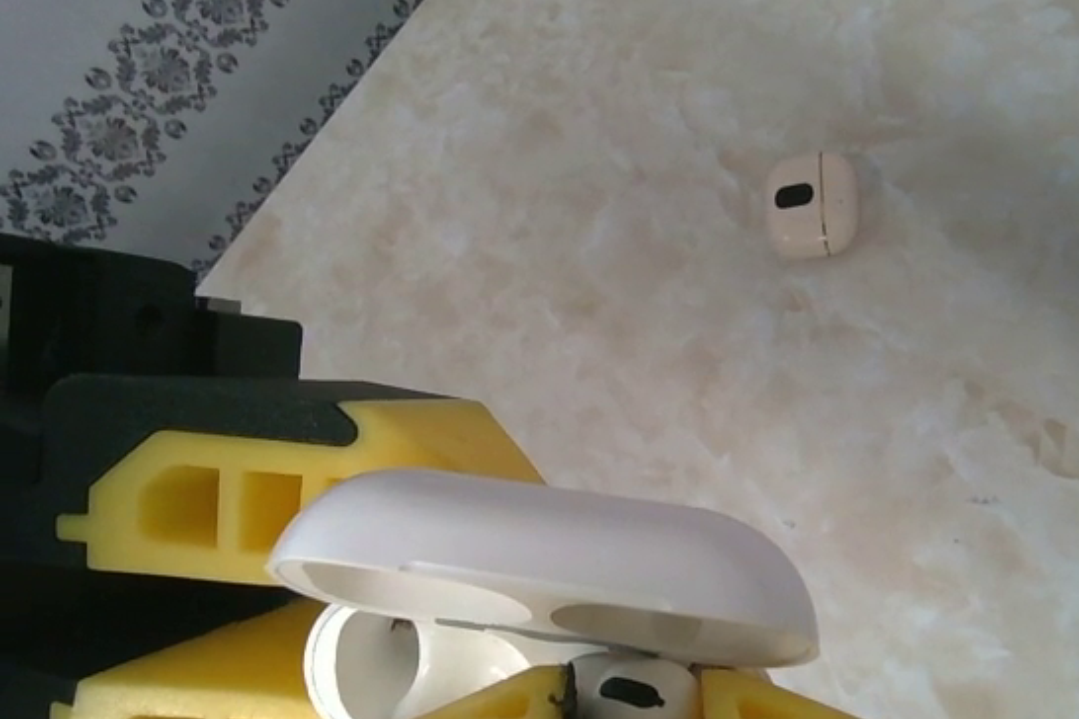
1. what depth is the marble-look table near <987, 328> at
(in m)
0.352 meters
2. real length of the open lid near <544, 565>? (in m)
0.055 meters
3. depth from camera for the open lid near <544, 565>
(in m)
0.077 meters
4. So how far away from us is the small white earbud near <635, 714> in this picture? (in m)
0.087 meters
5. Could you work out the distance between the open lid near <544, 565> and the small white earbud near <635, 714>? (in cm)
2.3 centimeters
